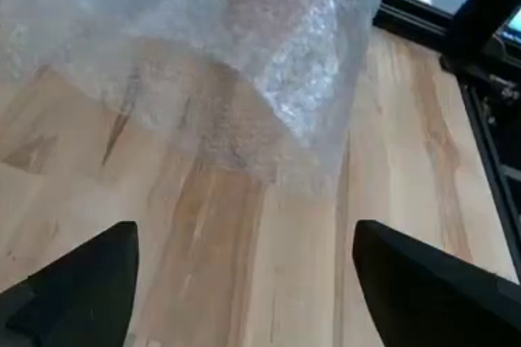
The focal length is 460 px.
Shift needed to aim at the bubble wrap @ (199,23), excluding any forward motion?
2 centimeters to the left and 3 centimeters up
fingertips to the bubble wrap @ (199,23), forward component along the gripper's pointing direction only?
33 centimeters
